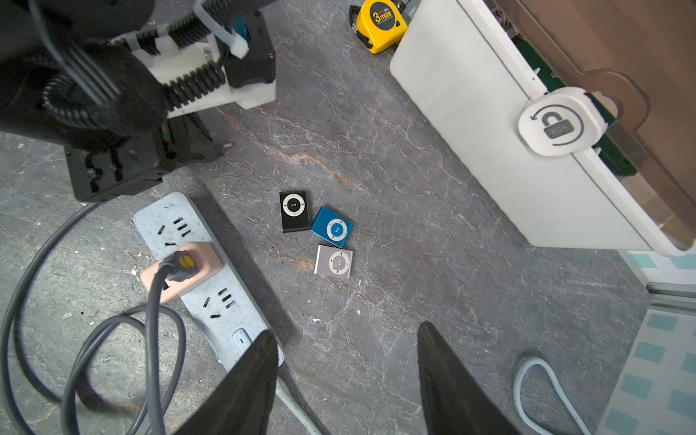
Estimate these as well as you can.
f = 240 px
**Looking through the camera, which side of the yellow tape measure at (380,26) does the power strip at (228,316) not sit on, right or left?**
right

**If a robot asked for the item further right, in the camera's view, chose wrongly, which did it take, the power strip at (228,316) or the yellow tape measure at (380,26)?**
the power strip

